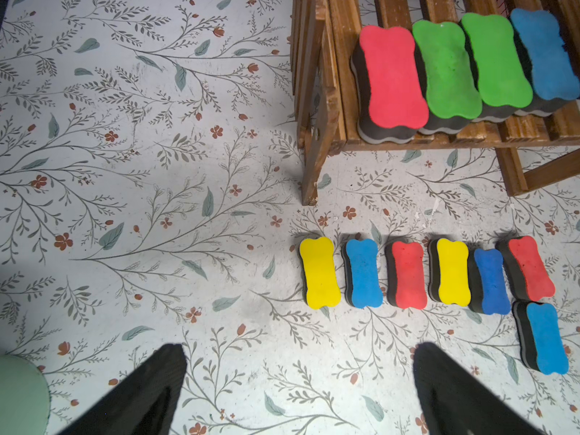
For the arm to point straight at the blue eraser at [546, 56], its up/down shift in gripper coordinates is 104mm up.
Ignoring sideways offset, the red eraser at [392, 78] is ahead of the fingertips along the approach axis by 106mm.
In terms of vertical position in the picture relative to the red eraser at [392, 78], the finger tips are further down.
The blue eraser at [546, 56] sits 233mm from the gripper's fingertips.
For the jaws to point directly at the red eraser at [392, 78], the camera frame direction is up.
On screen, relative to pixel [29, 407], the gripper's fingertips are higher.
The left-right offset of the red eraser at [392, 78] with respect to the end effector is 59mm right.
